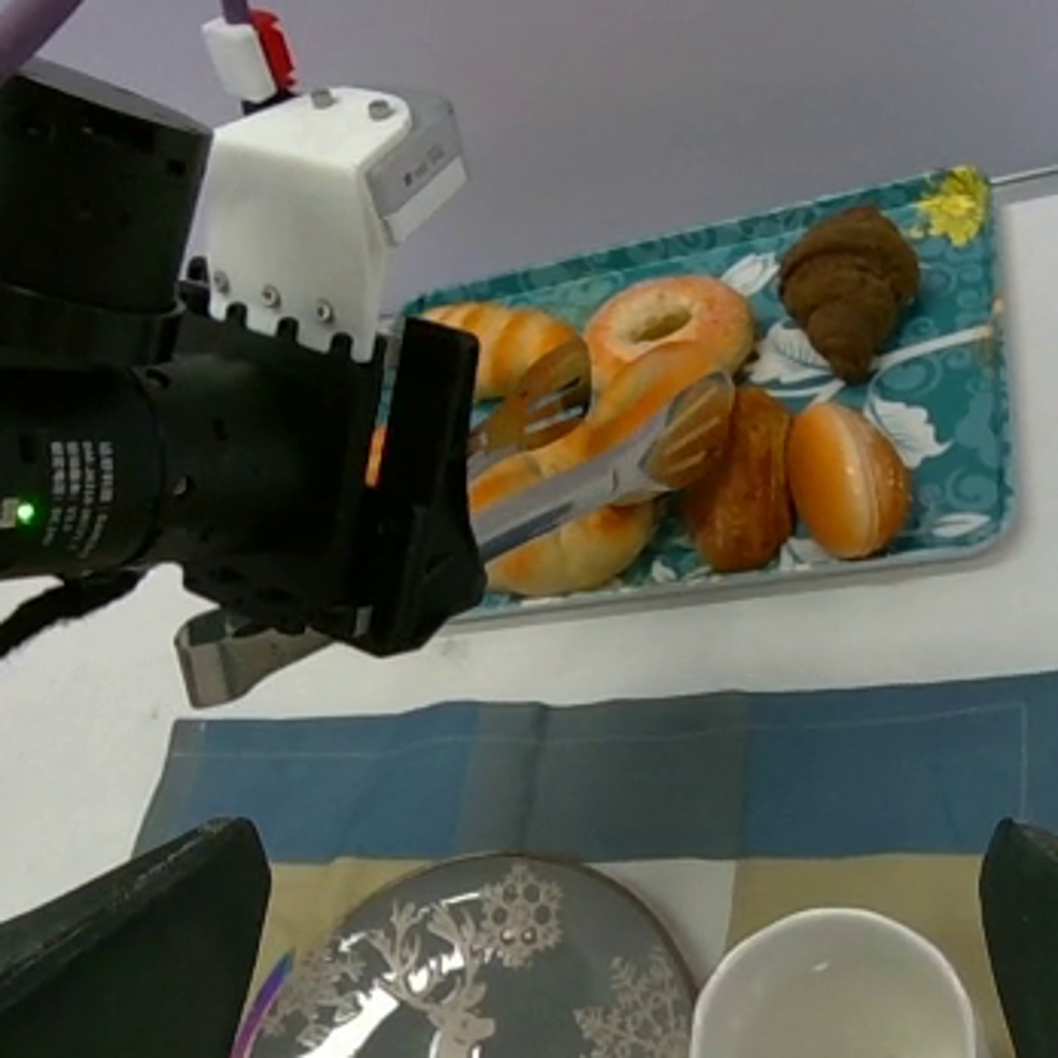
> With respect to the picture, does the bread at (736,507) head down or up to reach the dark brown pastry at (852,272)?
up
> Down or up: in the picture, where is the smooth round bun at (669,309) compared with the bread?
up
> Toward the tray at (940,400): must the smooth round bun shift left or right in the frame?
right
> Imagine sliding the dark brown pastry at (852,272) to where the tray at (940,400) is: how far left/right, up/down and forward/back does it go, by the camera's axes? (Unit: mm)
right by 41, then down by 67, then back by 13
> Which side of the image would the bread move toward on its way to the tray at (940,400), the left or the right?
right
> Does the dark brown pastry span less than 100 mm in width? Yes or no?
Yes
